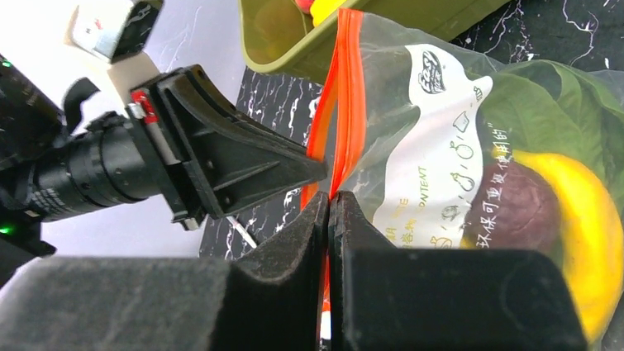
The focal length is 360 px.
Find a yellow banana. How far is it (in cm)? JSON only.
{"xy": [592, 227], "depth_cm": 21.7}
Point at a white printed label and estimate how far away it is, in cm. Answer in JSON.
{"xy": [434, 161], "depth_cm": 17.3}
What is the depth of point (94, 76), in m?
0.204
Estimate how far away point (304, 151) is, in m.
0.264
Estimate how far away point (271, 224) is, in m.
0.591
